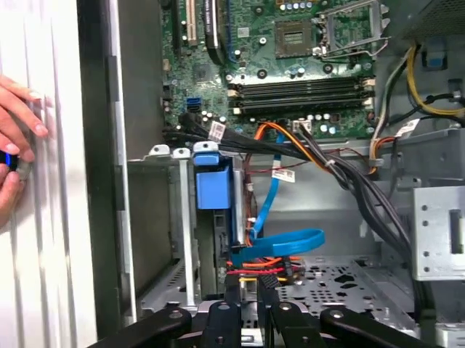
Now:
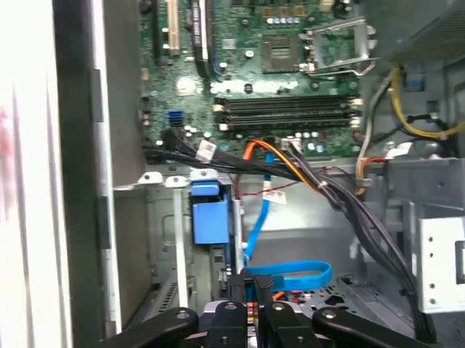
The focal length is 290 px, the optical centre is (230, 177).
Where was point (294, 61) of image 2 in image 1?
[307, 45]
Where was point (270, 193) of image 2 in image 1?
[279, 171]
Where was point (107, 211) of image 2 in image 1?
[122, 177]
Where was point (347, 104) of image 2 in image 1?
[361, 85]
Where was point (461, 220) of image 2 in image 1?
[456, 188]
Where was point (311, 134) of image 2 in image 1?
[323, 116]
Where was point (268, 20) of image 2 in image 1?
[281, 7]
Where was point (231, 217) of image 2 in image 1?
[231, 185]
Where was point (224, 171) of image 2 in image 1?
[235, 151]
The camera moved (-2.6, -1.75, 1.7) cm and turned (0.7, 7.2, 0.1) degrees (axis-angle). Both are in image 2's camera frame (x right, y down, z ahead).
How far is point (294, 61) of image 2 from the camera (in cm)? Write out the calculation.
Same point in image 1: (307, 45)
Lens distortion: small
With the camera's turn undone = (307, 45) rotated by (-0.7, -7.2, -0.1) degrees = (269, 52)
Shift in x = 269 - 294 = -25 px
Pixels from centre = 269 - 230 = 39 px
Depth = (focal length · move right - pixels from centre · move ahead) / shift = (290 · (-2.6) - 39 · 1.7) / (-25) = (-754 - 66.3) / (-25) = -820.3 / (-25) = 32.8 cm
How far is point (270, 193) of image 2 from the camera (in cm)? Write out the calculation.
Same point in image 1: (279, 171)
Lens distortion: small
With the camera's turn undone = (279, 171) rotated by (-0.7, -7.2, -0.1) degrees = (242, 175)
Shift in x = 242 - 270 = -28 px
Pixels from centre = 242 - 230 = 12 px
Depth = (focal length · move right - pixels from centre · move ahead) / shift = (290 · (-2.6) - 12 · 1.7) / (-28) = (-754 - 20.4) / (-28) = -774.4 / (-28) = 27.7 cm
